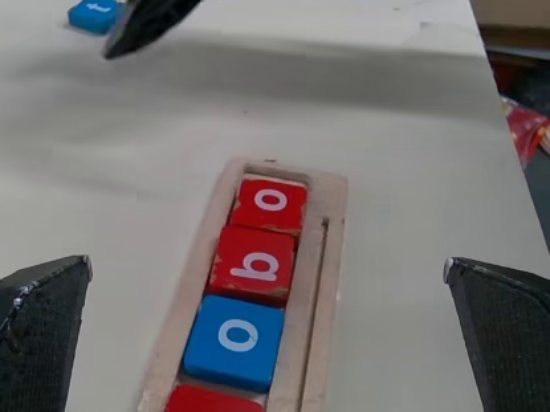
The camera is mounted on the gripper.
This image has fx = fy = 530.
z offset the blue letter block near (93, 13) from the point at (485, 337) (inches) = 10
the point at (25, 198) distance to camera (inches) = 9
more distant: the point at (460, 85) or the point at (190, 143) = point at (460, 85)
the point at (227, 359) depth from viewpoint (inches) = 7
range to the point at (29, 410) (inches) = 3
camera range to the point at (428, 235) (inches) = 10
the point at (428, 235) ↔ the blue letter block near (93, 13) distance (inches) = 10
